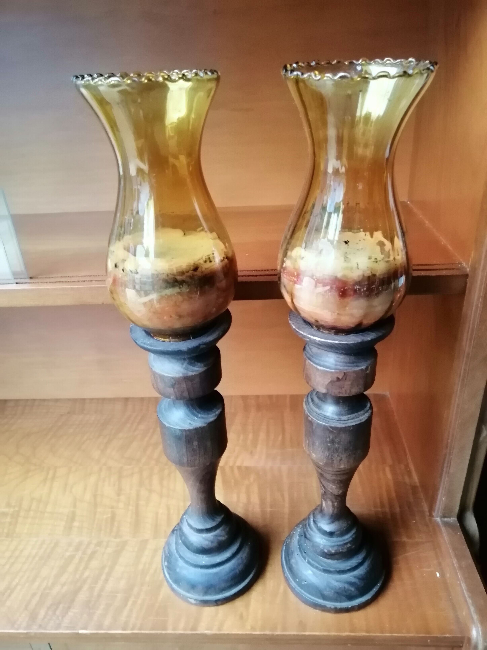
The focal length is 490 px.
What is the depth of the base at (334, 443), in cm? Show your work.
Edges: (340, 334), (332, 611)
True span ≈ 26.2 cm
Span in the image = sqrt((340 - 332)^2 + (611 - 334)^2) = 277 px
Depth = focal length * true span / span in the image = 490 * 26.2 / 277 = 46.3 cm
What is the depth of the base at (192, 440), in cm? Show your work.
Edges: (182, 336), (218, 604)
True span ≈ 26.4 cm
Span in the image = sqrt((218 - 182)^2 + (604 - 336)^2) = 270 px
Depth = focal length * true span / span in the image = 490 * 26.4 / 270 = 47.9 cm
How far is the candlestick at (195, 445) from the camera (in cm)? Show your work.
Edges: (182, 335), (218, 604)
True span ≈ 26.5 cm
Span in the image = sqrt((218 - 182)^2 + (604 - 335)^2) = 271 px
Depth = focal length * true span / span in the image = 490 * 26.5 / 271 = 47.9 cm
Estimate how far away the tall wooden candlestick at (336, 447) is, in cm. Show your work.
Edges: (342, 333), (332, 611)
True span ≈ 26.3 cm
Span in the image = sqrt((342 - 332)^2 + (611 - 333)^2) = 278 px
Depth = focal length * true span / span in the image = 490 * 26.3 / 278 = 46.4 cm
